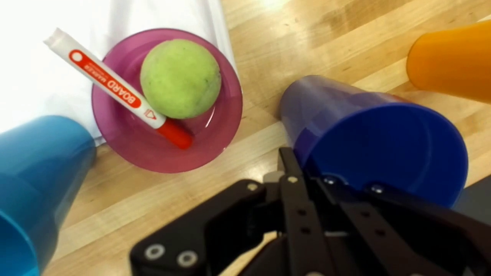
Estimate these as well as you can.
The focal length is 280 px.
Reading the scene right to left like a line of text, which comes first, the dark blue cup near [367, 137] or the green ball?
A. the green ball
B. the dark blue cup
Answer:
B.
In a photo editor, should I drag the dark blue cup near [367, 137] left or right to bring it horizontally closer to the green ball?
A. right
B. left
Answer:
B.
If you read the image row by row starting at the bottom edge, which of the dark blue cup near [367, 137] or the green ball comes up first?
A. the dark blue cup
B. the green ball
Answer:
A.
